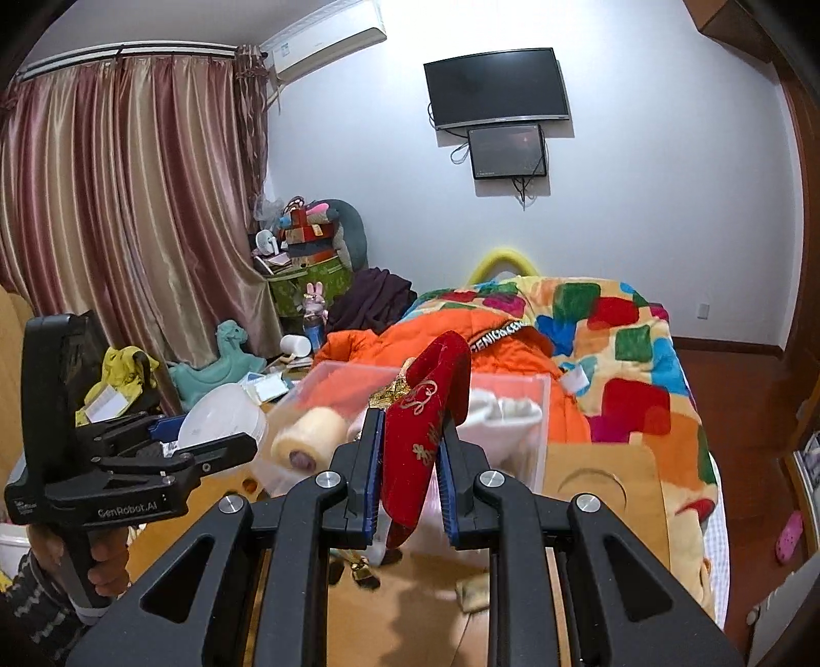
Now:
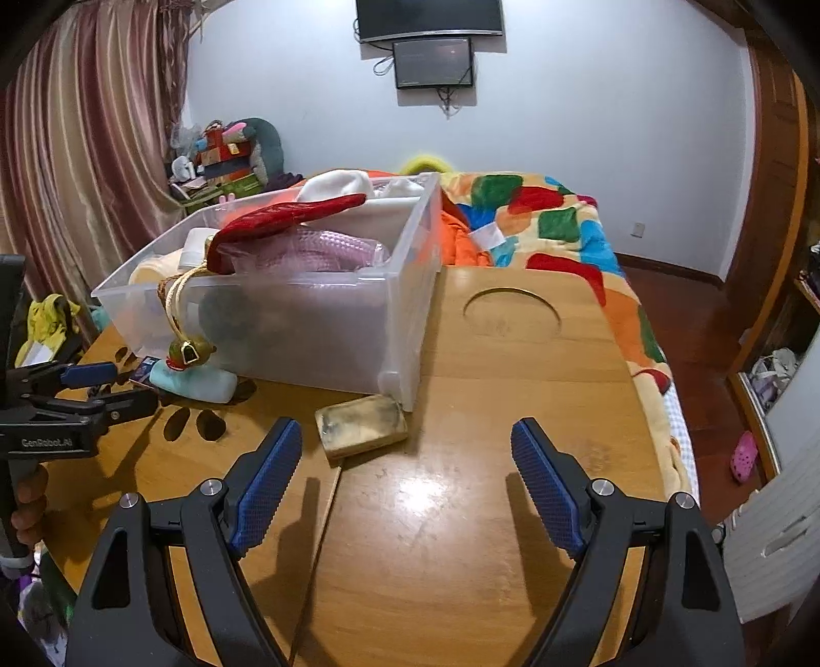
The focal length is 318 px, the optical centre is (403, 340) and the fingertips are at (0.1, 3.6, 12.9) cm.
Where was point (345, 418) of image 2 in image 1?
[477, 588]
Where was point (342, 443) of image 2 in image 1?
[474, 605]
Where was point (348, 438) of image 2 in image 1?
[479, 602]
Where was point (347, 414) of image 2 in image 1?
[479, 585]
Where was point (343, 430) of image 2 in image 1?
[476, 596]
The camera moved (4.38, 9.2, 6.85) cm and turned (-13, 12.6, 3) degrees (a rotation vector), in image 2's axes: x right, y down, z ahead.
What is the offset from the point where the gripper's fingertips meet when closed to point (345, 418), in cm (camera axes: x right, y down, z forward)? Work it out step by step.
Match in image 1: (477, 588)
Lens distortion: too large to triangulate
Estimated depth ≈ 13.9 cm
Right of the camera ≈ -2.7 cm
Down from the camera ≈ 3.5 cm
From the fingertips = (right, down, depth) - fingertips = (-2.7, 3.5, 13.9) - (0.1, 3.6, 12.9) = (-2.8, -0.1, 1.0) cm
Between the fingers? maybe
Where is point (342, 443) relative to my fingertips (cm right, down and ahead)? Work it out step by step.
Match in image 1: (474, 605)
Lens distortion: too large to triangulate
Estimated depth ≈ 13.0 cm
Right of the camera ≈ -2.6 cm
Down from the camera ≈ 4.4 cm
From the fingertips = (right, down, depth) - fingertips = (-2.6, 4.4, 13.0) - (0.1, 3.6, 12.9) = (-2.7, 0.8, 0.1) cm
Between the fingers? maybe
